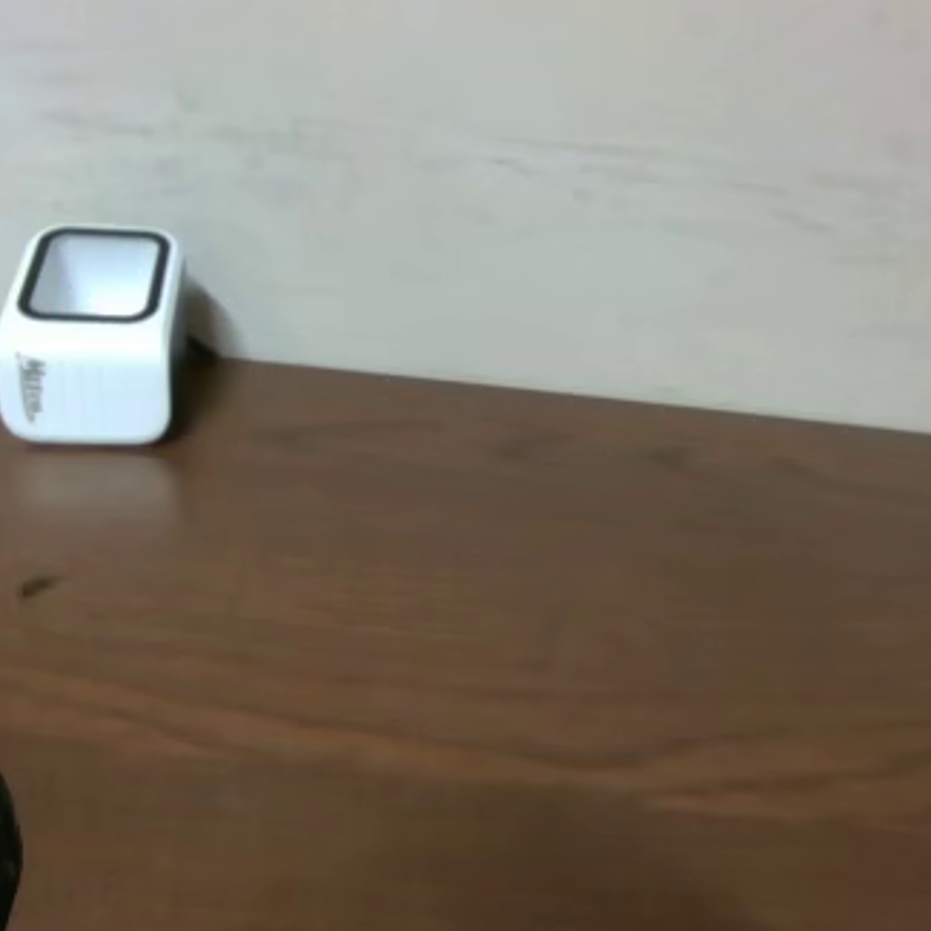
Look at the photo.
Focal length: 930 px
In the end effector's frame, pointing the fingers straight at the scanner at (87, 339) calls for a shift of 20 centimeters left and 4 centimeters down.
